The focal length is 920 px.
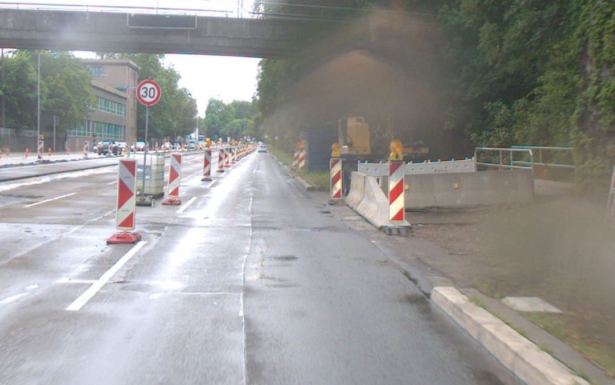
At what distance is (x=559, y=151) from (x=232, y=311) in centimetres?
1702

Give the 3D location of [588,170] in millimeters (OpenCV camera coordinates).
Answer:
(5013, -377, 16651)

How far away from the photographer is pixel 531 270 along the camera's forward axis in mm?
11883

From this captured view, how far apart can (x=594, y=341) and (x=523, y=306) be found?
1343mm

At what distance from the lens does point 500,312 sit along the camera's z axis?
7.91m

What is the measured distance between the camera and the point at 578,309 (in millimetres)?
8825

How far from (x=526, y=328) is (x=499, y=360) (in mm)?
446

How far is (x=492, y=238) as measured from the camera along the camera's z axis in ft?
49.6

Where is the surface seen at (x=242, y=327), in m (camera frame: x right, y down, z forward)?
(-0.55, 1.08, 7.83)

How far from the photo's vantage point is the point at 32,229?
1568cm

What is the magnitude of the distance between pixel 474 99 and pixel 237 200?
1189 centimetres

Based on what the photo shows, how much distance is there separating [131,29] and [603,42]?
66.9 ft

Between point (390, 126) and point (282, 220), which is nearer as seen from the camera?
point (282, 220)

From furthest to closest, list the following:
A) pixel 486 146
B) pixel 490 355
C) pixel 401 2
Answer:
pixel 401 2, pixel 486 146, pixel 490 355

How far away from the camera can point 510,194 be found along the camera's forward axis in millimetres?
21666

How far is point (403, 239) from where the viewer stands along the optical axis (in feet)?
49.9

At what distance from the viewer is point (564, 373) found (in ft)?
19.4

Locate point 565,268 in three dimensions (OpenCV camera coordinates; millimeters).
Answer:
(3253, 904, 11835)

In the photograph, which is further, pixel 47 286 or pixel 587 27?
pixel 587 27

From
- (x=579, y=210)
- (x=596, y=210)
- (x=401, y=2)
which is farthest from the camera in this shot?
(x=401, y=2)

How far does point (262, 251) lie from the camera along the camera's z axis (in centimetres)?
1330

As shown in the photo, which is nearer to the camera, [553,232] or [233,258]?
[233,258]

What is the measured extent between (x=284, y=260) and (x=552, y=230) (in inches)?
219
